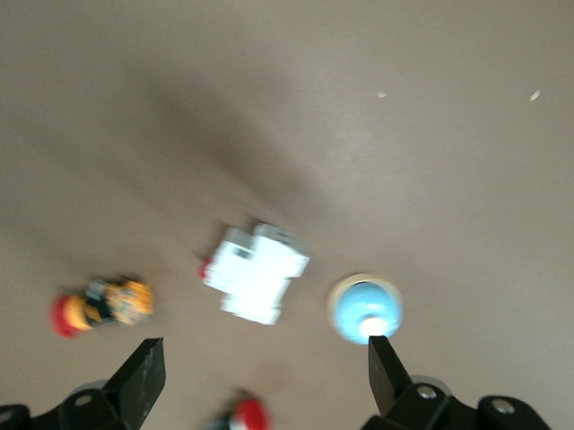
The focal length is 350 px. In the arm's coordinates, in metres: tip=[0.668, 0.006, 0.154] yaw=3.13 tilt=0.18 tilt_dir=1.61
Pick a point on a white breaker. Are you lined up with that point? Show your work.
White breaker: at (256, 273)
Spot straight below the gripper: (272, 246)
Gap right in the picture ≈ -0.015 m
Gap up in the picture ≈ -0.024 m
Picture right, in the arm's axes = (cos(yaw), sin(yaw)) = (cos(3.13), sin(3.13)) = (-1.000, 0.012)
Picture up, in the arm's axes = (-sin(yaw), cos(yaw)) = (-0.012, -1.000)
Move = gap right * picture right + gap up * picture up = -0.015 * (-1.000, 0.012) + (-0.024) * (-0.012, -1.000) = (0.015, 0.024) m
New position = tip + move = (0.668, 0.006) + (0.015, 0.024) = (0.683, 0.030) m
Distance to move = sqrt(0.015^2 + 0.024^2) = 0.028 m
Lined up (within 0.02 m)? 0.028 >= 0.02, so no
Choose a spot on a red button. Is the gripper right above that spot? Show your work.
Red button: at (247, 415)
Spot straight below the gripper: (272, 246)
Gap right in the picture ≈ -0.031 m
Gap up in the picture ≈ -0.184 m
Picture right, in the arm's axes = (cos(yaw), sin(yaw)) = (cos(3.13), sin(3.13)) = (-1.000, 0.012)
Picture up, in the arm's axes = (-sin(yaw), cos(yaw)) = (-0.012, -1.000)
Move = gap right * picture right + gap up * picture up = -0.031 * (-1.000, 0.012) + (-0.184) * (-0.012, -1.000) = (0.033, 0.184) m
New position = tip + move = (0.668, 0.006) + (0.033, 0.184) = (0.701, 0.190) m
Distance to move = sqrt(0.033^2 + 0.184^2) = 0.187 m
Lined up (within 0.02 m)? 0.187 >= 0.02, so no
